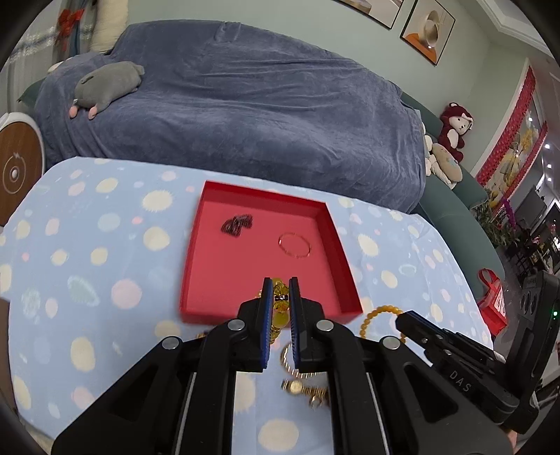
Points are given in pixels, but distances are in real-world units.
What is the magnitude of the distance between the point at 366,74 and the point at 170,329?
1.757 meters

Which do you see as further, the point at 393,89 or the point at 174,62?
the point at 393,89

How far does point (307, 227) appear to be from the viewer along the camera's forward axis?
435 millimetres

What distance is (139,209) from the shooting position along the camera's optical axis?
0.330 metres

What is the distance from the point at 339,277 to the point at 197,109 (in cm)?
90.9

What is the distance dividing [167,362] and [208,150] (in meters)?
0.849

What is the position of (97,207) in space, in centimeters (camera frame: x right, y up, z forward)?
(-34.4, 3.9, 29.5)

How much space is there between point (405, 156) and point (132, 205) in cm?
141.2

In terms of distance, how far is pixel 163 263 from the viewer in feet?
0.924

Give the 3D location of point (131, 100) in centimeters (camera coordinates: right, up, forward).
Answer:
(-72.1, 61.5, 72.0)

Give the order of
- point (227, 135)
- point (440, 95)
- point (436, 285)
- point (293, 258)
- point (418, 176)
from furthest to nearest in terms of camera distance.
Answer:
point (440, 95) → point (418, 176) → point (227, 135) → point (436, 285) → point (293, 258)

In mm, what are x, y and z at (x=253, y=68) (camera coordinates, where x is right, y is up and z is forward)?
(-151, 882, 955)

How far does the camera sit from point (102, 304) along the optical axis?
202 millimetres

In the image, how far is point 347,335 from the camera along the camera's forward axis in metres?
0.070

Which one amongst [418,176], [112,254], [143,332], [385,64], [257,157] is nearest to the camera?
[143,332]

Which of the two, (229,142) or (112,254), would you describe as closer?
(112,254)

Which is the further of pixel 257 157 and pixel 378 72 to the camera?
pixel 378 72

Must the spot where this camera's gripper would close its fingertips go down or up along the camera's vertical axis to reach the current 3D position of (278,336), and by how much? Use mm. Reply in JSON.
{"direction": "down", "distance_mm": 113}

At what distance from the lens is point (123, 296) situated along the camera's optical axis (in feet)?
0.735

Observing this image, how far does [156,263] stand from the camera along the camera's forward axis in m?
0.276

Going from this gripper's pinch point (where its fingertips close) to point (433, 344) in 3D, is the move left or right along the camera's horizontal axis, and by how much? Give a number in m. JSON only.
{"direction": "right", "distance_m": 0.116}

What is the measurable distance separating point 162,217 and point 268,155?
0.612 meters

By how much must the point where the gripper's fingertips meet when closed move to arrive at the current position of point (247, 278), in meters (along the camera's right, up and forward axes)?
(-0.049, -0.041, 0.182)

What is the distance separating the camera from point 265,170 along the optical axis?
893mm

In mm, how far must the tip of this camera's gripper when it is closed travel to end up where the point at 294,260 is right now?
237

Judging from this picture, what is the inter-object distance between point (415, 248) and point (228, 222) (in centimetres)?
50.2

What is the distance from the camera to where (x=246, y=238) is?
1.196ft
